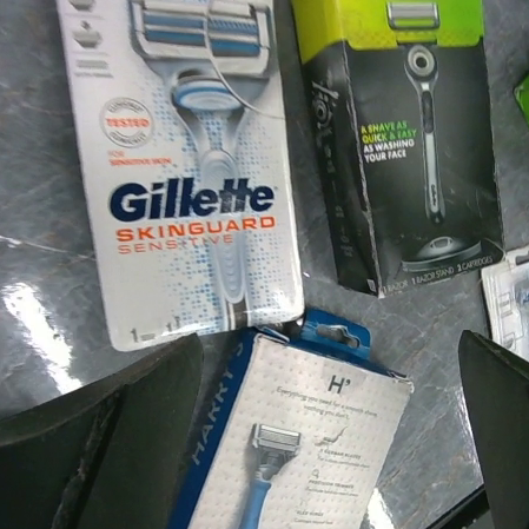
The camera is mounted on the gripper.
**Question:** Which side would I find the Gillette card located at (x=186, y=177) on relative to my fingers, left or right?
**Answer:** Left

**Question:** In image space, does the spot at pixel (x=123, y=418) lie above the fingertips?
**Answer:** No

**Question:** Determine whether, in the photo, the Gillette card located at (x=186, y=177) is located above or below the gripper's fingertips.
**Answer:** Above

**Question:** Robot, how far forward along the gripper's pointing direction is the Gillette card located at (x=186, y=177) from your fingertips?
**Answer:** About 11.4 centimeters

